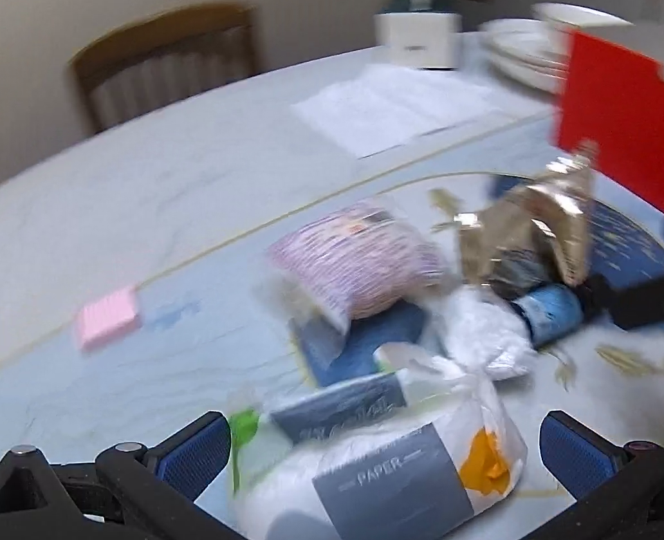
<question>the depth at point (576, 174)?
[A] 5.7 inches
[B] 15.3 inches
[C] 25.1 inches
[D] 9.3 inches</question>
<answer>D</answer>
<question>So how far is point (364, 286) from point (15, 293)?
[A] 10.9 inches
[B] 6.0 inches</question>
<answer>A</answer>
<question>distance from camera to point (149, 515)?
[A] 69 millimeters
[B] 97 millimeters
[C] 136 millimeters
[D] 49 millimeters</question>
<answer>A</answer>
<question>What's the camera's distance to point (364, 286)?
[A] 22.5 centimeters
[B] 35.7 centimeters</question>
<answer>A</answer>
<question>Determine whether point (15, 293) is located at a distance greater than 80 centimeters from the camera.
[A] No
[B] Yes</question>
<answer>A</answer>
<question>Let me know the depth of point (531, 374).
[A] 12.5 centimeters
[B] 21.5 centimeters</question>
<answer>B</answer>
